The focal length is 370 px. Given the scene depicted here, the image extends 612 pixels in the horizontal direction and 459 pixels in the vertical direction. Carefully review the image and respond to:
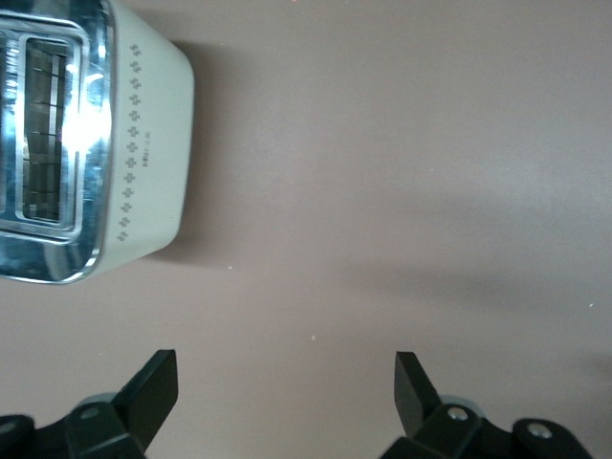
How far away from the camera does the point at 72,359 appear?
1.677 feet

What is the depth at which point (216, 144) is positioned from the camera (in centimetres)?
45.2

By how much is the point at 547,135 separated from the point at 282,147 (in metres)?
0.306

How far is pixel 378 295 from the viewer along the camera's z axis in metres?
0.463

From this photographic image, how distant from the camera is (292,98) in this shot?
1.434 ft

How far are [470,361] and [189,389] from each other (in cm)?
37.3

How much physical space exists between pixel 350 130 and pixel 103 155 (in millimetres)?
264

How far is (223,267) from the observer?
0.474 metres

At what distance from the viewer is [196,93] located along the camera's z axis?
44.4 cm

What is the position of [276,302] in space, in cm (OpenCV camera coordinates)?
(-4.1, 8.8, 47.5)

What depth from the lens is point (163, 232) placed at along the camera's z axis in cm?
41.1

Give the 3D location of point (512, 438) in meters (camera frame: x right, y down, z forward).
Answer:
(0.055, 0.056, 0.100)

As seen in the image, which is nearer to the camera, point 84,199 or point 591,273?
point 84,199

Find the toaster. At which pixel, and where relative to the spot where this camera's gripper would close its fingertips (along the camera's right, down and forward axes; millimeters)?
(86, 152), offset (-163, -125, 122)

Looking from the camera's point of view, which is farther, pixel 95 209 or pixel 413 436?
pixel 95 209

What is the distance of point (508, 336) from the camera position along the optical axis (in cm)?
45.8

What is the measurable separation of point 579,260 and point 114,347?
606mm
